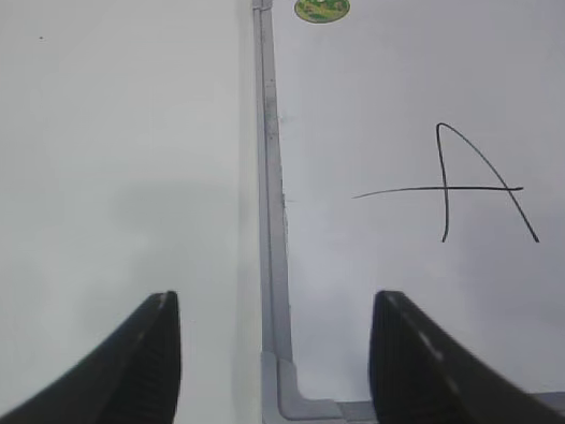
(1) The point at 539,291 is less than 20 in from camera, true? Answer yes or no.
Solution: yes
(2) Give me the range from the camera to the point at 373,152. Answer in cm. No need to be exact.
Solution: 40 cm
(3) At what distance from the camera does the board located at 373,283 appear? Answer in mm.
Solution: 337 mm
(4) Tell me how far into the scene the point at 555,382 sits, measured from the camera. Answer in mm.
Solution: 297 mm
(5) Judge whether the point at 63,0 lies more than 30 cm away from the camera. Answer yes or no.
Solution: yes
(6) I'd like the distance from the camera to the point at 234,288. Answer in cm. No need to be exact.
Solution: 34 cm
